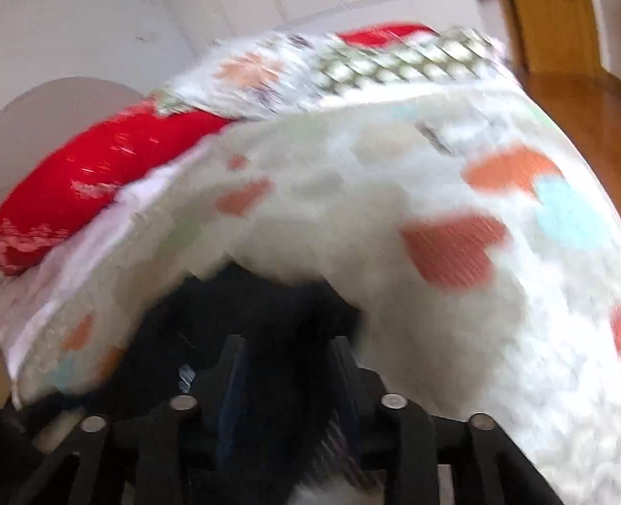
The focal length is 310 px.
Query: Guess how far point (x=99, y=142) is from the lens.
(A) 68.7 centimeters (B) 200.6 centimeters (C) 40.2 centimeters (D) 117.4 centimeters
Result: (A) 68.7 centimeters
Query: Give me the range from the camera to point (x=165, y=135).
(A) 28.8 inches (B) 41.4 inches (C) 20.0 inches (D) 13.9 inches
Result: (A) 28.8 inches
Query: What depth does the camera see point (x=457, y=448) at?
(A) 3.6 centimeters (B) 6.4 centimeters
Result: (B) 6.4 centimeters
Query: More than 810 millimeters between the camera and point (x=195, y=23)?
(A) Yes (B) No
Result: (A) Yes
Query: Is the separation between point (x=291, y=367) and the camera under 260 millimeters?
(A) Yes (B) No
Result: (A) Yes
